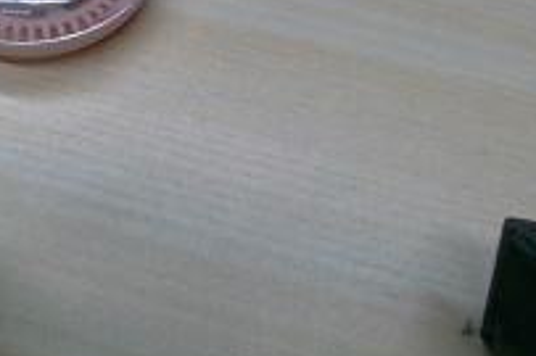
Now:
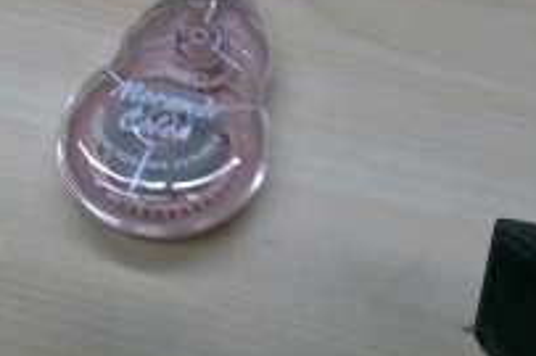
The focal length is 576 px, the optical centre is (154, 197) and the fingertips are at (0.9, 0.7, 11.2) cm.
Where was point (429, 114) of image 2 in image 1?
out of view
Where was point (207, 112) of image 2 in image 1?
out of view
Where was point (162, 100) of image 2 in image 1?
out of view
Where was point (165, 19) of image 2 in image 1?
out of view
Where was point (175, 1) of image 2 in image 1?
out of view
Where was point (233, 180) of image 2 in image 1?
[112, 1]
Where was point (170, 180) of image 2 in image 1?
out of view
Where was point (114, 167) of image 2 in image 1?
out of view
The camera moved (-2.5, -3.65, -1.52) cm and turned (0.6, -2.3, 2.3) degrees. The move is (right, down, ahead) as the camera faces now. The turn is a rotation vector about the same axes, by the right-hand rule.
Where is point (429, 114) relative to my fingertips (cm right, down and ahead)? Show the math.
Match in image 1: out of view, so can't triangulate
Depth ≈ 15.1 cm
Right of the camera = (x - centre x) × depth / focal length = (429 - 154) × 15.1 / 576 = 7.2 cm
Down from the camera = (y - centre y) × depth / focal length = (114 - 197) × 15.1 / 576 = -2.2 cm
From the fingertips = (right, down, depth) - fingertips = (7.2, -2.2, 15.1) - (0.9, 0.7, 11.2) = (6.3, -2.9, 3.9) cm
Is that point where the fingertips would close? no
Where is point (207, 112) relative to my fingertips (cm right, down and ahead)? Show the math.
Match in image 1: out of view, so can't triangulate
Depth ≈ 14.1 cm
Right of the camera = (x - centre x) × depth / focal length = (207 - 154) × 14.1 / 576 = 1.3 cm
Down from the camera = (y - centre y) × depth / focal length = (112 - 197) × 14.1 / 576 = -2.1 cm
From the fingertips = (right, down, depth) - fingertips = (1.3, -2.1, 14.1) - (0.9, 0.7, 11.2) = (0.4, -2.8, 2.9) cm
Is that point where the fingertips would close? no
